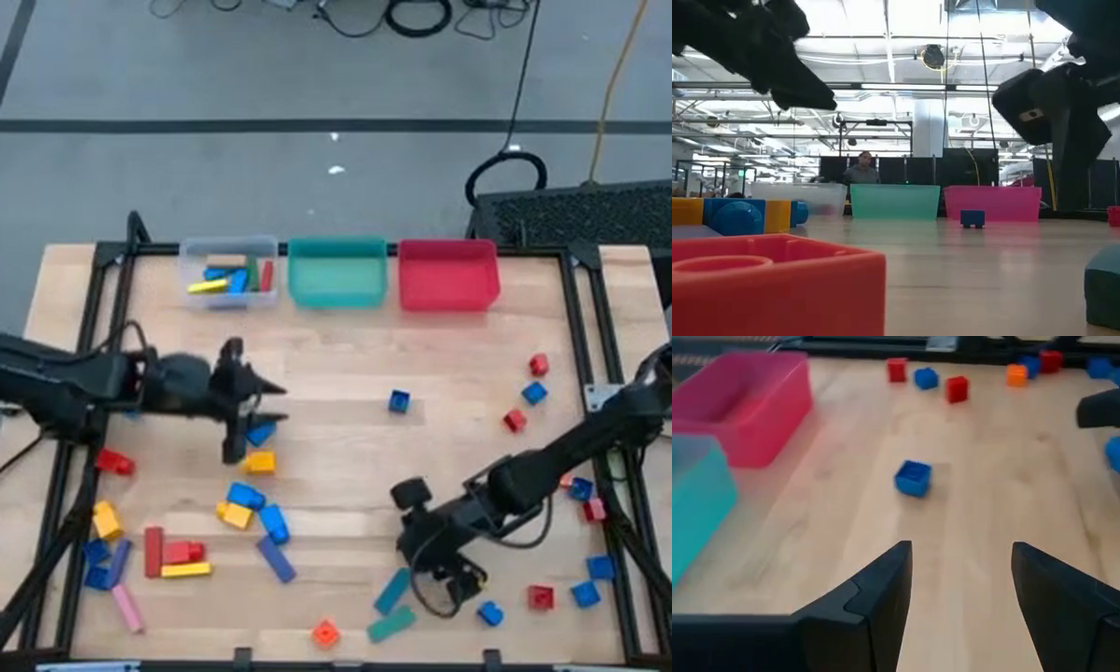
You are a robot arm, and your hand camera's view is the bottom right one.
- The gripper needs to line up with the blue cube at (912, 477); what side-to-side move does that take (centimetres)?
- Probably 3.5 centimetres to the left.
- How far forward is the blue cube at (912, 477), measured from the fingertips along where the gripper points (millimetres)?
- The blue cube at (912, 477) is 223 millimetres ahead.
